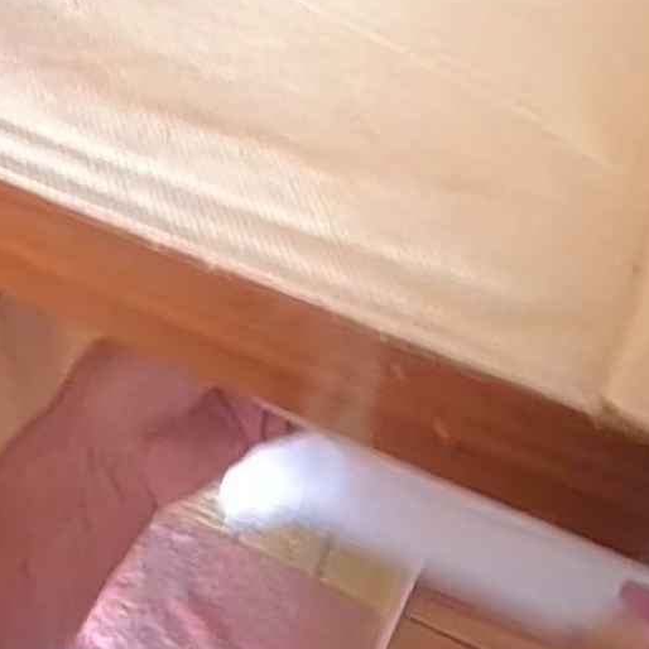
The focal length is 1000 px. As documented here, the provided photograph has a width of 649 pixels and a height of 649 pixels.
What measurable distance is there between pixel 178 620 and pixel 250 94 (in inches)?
22.05

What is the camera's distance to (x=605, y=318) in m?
0.202

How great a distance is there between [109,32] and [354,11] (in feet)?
0.210

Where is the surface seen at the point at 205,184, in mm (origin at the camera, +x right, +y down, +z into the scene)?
(-26, -31, 216)

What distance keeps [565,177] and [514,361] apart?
5.4 cm

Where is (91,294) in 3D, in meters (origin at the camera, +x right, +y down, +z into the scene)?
(-0.055, -0.008, 0.234)

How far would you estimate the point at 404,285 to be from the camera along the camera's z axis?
0.206 metres

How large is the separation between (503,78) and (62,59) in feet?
0.358

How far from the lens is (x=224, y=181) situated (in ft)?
0.711

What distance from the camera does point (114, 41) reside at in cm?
24.3

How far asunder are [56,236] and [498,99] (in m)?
0.111

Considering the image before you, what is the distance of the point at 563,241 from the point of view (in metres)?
0.216

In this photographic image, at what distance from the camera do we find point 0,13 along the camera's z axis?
24.5cm

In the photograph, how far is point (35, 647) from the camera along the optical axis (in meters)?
0.360

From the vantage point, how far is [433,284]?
20.7 cm

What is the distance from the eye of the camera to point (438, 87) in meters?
0.243

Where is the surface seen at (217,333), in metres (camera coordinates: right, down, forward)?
(-0.026, 0.002, 0.241)

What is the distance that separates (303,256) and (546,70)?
0.288ft
